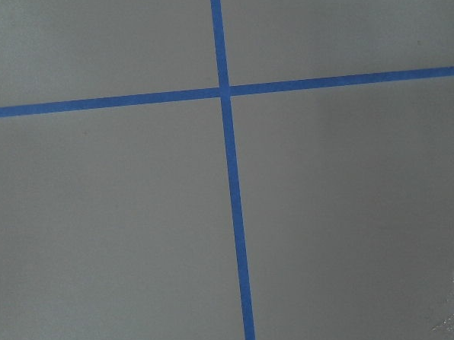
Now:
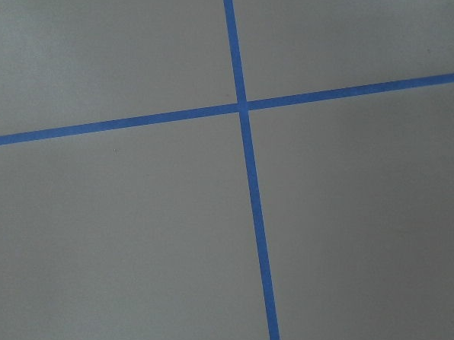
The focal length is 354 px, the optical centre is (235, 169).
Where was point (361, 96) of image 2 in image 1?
[348, 87]
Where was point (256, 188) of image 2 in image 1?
[235, 178]
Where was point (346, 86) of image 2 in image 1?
[334, 75]
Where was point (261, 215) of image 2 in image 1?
[240, 207]
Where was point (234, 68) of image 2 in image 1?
[216, 50]
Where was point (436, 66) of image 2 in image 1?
[426, 59]
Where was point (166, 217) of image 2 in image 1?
[139, 206]
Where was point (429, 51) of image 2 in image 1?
[419, 43]
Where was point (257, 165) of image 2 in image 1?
[238, 154]
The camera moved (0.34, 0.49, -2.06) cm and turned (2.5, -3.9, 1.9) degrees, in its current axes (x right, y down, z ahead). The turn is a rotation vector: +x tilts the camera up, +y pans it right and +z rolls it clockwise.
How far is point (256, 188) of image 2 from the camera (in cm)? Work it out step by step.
Same point in image 1: (235, 178)
Lens distortion: small
Without the rotation = (235, 178) rotated by (-2.5, 3.9, -1.9) degrees = (260, 193)
Parallax in y = 193 - 188 = 5 px, too small to triangulate
Estimated depth: about 37.6 cm
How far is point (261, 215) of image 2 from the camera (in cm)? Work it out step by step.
Same point in image 1: (240, 207)
Lens distortion: small
Without the rotation = (240, 207) rotated by (-2.5, 3.9, -1.9) degrees = (266, 222)
Parallax in y = 222 - 215 = 7 px, too small to triangulate
Estimated depth: about 37.3 cm
